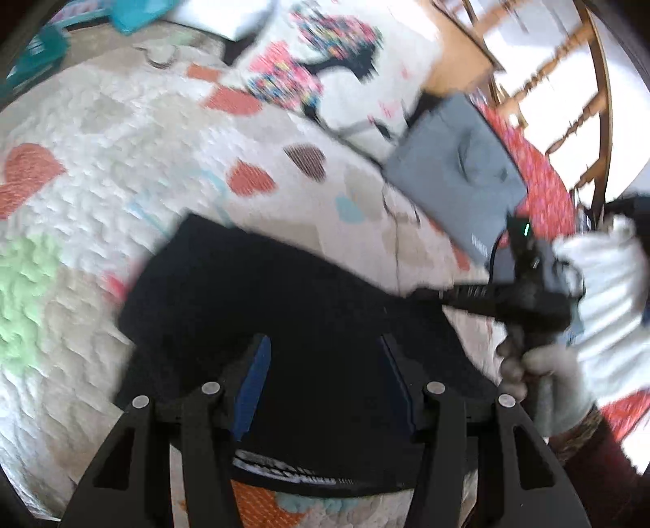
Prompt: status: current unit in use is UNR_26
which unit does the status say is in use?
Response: the status says UNR_26 is in use.

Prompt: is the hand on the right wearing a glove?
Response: yes, a grey one

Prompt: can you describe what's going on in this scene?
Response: a black gripper is held over a dark piece of fabric lying on a quilted cover with hearts on it. a gloved hand holds another black device on the right, and there are cushions and a wooden chair toward the top.

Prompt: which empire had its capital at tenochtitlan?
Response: the aztec empire

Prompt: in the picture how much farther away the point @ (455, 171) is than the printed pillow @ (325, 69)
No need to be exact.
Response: About 14 cm

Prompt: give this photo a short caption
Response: gripper reaching over black cloth on a bed

